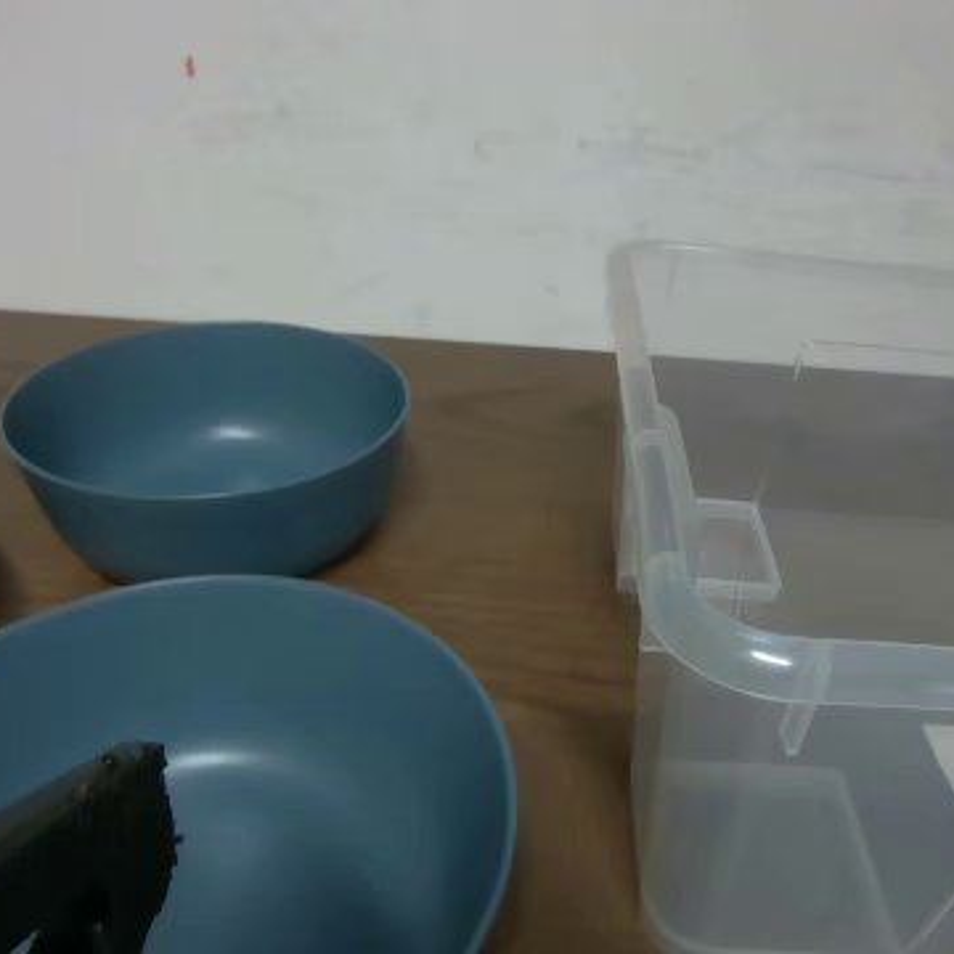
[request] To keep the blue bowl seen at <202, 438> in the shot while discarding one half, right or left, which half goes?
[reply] right
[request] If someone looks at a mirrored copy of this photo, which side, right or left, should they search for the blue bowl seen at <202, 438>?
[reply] right
